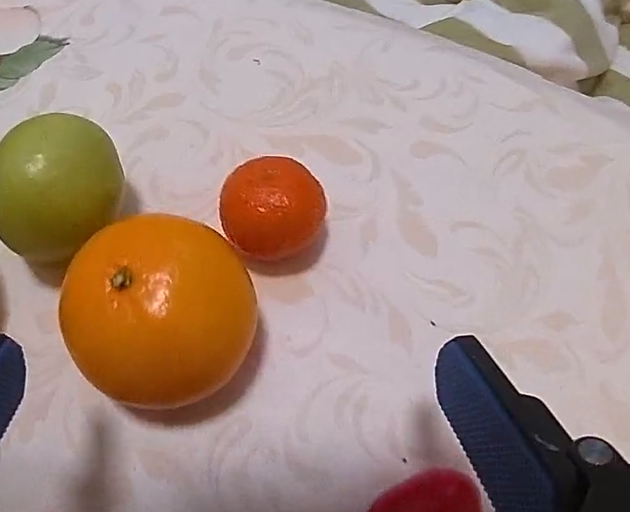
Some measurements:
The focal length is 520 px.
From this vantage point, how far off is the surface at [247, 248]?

17.0 centimeters from the camera.

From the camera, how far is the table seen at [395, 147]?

Roughly 20.8 centimeters.

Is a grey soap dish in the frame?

no

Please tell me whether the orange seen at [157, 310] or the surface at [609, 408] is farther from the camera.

Farther: the surface at [609, 408]

